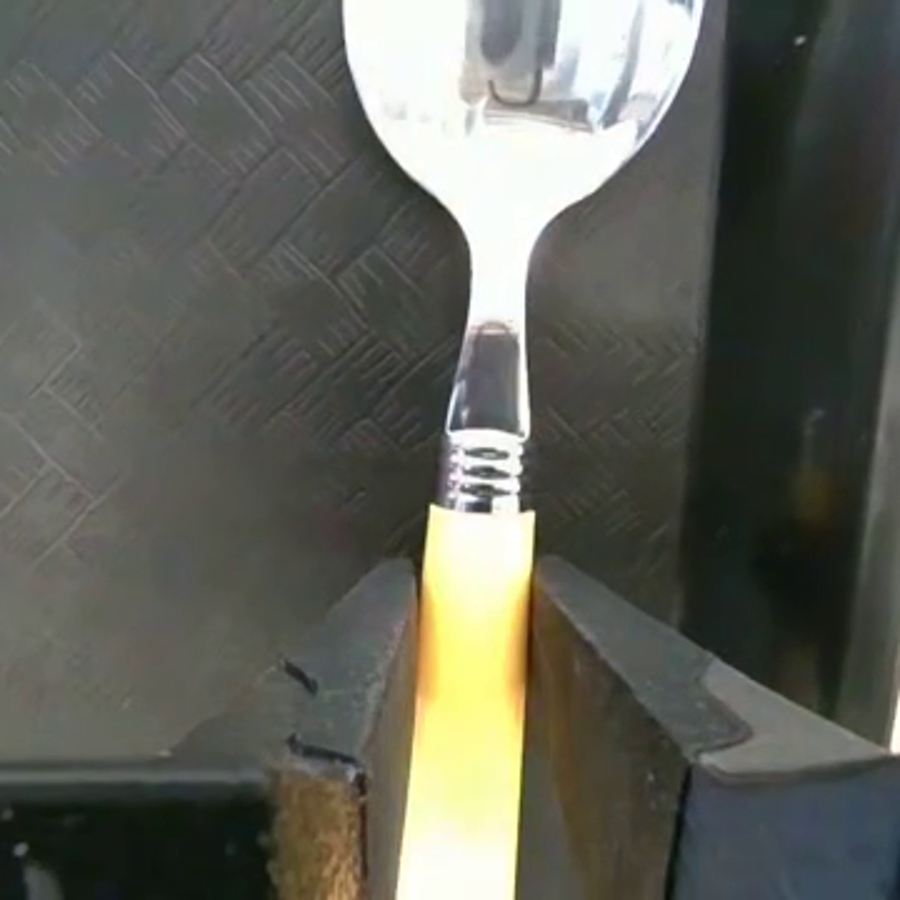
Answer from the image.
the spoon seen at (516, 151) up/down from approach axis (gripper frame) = 0.06 metres up
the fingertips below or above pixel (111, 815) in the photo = above
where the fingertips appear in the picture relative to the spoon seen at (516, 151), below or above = below
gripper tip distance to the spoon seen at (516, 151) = 0.06 metres
